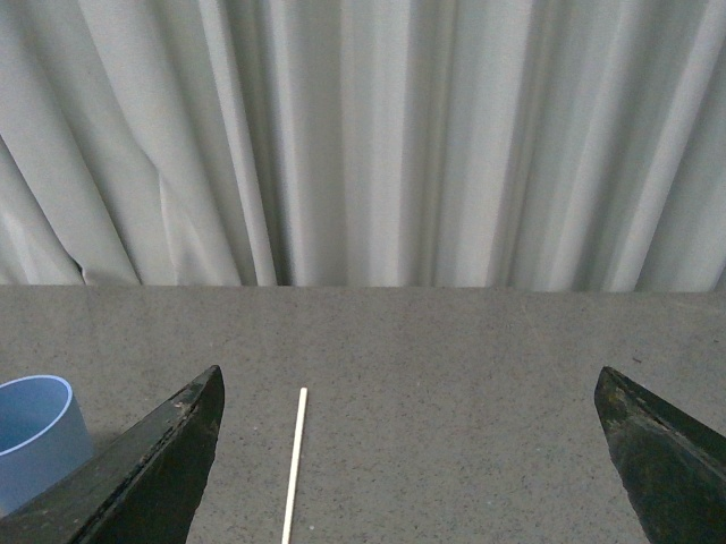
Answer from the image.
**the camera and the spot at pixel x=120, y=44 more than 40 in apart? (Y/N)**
N.

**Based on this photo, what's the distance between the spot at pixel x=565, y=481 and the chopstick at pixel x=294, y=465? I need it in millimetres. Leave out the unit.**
240

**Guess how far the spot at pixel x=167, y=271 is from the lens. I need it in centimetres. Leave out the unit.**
69.5

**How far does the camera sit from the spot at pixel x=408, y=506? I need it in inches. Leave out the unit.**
14.8

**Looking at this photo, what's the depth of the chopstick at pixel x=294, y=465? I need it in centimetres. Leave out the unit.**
40.6

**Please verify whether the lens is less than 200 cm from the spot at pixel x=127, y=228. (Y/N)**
Y.

